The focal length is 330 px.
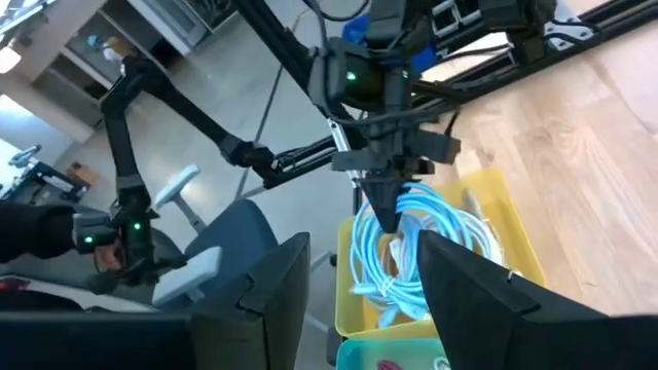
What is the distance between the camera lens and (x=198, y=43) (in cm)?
638.2

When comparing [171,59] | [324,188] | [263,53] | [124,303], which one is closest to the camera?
[124,303]

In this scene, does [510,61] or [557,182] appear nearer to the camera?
[557,182]

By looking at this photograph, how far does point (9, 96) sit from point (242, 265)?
20.088 ft

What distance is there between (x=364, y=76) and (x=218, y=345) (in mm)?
367

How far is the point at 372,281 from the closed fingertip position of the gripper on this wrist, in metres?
0.37

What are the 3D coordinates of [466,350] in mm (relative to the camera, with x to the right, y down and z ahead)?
(31, 38, 75)

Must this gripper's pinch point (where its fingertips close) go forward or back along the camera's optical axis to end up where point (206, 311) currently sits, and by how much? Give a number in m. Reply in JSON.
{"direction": "back", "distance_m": 0.053}

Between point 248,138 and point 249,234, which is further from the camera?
point 248,138

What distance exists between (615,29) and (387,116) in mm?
455

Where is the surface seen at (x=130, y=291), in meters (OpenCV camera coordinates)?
(-0.645, 0.339, 1.056)

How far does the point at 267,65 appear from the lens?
4247mm

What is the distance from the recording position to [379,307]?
1.533 feet

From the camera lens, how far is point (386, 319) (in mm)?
422

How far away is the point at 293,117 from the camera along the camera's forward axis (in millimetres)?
2982

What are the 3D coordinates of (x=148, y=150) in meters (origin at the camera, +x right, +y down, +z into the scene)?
(-2.793, -0.550, 5.053)

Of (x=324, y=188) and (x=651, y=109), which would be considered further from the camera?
(x=324, y=188)

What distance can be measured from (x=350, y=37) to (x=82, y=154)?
539.0cm

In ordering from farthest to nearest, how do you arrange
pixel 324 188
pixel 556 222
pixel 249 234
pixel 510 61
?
pixel 324 188
pixel 249 234
pixel 510 61
pixel 556 222

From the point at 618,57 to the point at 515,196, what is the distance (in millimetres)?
283

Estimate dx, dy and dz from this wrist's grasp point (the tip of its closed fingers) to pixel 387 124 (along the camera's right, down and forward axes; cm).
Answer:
(5.4, -8.8, 26.5)

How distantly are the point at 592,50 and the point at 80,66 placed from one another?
678.9cm

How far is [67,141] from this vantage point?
5434 mm

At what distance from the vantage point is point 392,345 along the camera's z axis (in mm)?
421

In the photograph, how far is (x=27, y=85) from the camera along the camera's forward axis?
5.10 m

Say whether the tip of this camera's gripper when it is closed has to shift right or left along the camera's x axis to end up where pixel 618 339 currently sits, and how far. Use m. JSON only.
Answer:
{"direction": "right", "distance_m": 0.024}

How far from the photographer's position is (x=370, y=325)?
478mm
